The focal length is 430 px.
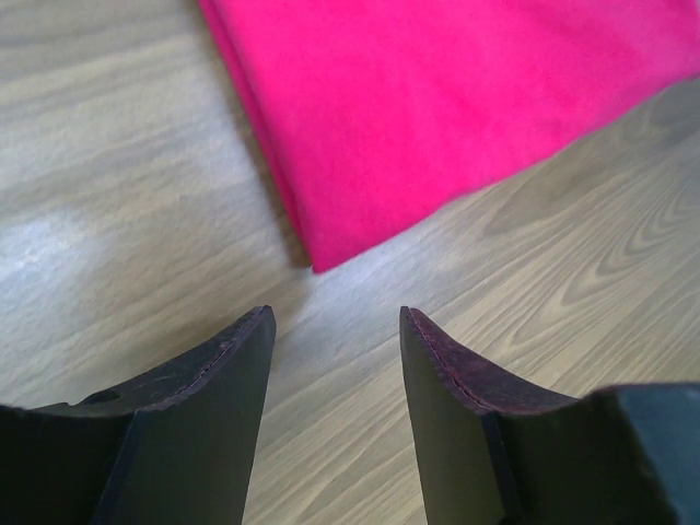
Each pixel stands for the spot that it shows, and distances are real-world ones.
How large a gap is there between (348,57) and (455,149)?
0.193 ft

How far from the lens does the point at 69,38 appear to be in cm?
13.7

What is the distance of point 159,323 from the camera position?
0.158 m

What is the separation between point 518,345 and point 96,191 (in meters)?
0.219

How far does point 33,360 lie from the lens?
5.57 inches

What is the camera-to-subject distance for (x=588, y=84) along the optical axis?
0.213 meters

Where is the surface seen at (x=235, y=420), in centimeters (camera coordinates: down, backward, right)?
(3.5, -9.9, -2.7)

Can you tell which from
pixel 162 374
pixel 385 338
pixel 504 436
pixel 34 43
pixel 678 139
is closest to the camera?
pixel 504 436

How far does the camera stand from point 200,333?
16.5cm

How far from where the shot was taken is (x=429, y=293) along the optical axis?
21.2cm

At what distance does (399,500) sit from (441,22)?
227mm

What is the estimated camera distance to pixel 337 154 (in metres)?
0.164

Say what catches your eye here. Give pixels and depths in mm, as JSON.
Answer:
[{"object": "t-shirt", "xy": [459, 97], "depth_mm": 186}]

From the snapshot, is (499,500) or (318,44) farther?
(318,44)

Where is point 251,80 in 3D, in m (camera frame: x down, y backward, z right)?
(-0.068, -0.154, -0.037)

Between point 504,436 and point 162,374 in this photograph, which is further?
point 162,374

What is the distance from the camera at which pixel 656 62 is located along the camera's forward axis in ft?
0.740

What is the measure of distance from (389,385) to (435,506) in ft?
0.381
